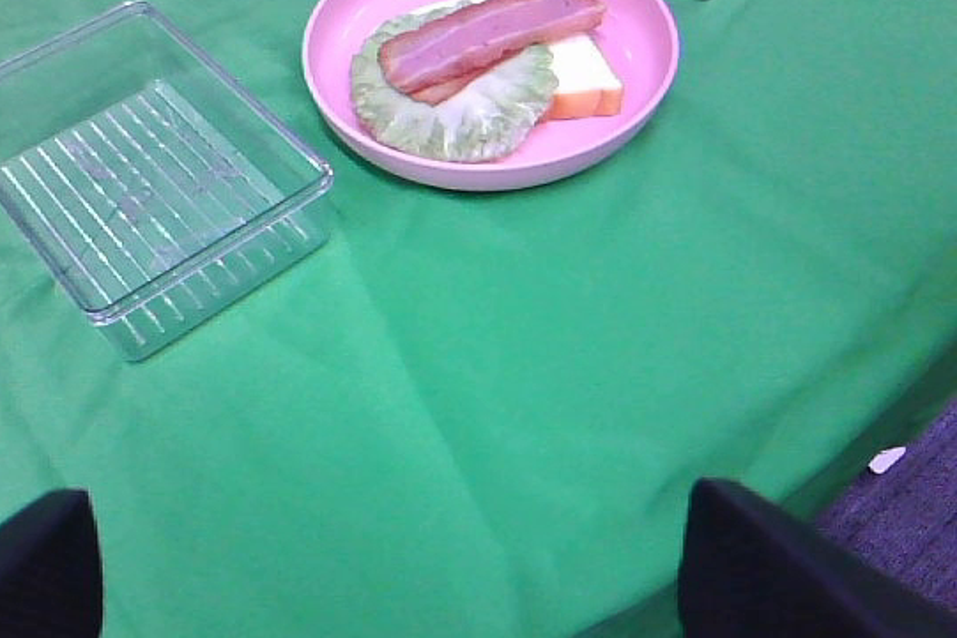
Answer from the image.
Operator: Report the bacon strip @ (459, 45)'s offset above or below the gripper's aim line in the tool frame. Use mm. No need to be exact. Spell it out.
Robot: up by forty-one millimetres
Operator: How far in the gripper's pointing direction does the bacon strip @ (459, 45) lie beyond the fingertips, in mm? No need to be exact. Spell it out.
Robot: four hundred six millimetres
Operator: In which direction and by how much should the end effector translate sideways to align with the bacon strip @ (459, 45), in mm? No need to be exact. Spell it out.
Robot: right by forty-five millimetres
